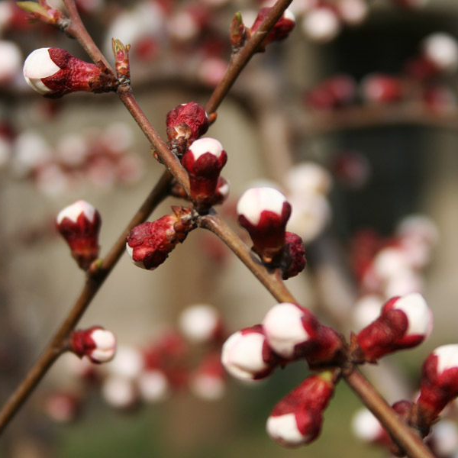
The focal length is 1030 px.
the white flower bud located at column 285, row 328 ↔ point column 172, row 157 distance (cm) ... 3
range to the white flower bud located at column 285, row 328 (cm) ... 14
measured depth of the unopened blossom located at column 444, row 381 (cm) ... 15
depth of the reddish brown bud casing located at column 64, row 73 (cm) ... 16
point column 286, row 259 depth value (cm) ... 15
